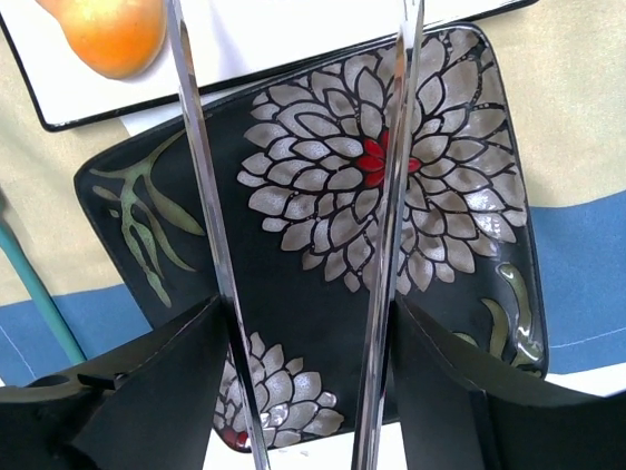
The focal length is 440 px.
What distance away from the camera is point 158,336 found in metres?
0.102

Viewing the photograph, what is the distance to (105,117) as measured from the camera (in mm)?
198

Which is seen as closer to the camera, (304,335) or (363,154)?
(363,154)

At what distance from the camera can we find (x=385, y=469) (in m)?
0.297

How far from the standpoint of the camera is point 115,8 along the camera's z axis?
0.161 m

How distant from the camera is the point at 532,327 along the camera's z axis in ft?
0.717

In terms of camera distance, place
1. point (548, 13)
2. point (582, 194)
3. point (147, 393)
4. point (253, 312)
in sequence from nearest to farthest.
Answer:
point (147, 393) → point (548, 13) → point (582, 194) → point (253, 312)

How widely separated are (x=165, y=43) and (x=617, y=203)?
0.224m

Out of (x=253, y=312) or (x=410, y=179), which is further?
(x=253, y=312)

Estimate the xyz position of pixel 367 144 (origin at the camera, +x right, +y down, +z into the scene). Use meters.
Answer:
(0.025, -0.042, 0.203)

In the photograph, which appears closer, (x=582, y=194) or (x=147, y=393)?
(x=147, y=393)

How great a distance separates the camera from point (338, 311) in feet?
0.793

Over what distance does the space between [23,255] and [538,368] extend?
29.1 centimetres

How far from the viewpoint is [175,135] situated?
19.8 centimetres

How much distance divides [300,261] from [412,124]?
89 mm

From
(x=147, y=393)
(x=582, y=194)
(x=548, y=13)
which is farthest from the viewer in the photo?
(x=582, y=194)

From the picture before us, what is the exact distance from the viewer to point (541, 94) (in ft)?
0.632

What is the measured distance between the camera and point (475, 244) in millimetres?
214

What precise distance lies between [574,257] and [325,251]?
5.15 inches

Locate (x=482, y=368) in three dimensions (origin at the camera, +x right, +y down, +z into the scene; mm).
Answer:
(33, 26, 83)

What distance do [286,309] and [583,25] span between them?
7.56 inches

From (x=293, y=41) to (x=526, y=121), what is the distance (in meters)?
0.110

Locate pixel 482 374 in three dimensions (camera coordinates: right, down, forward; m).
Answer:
(0.031, 0.026, 0.078)
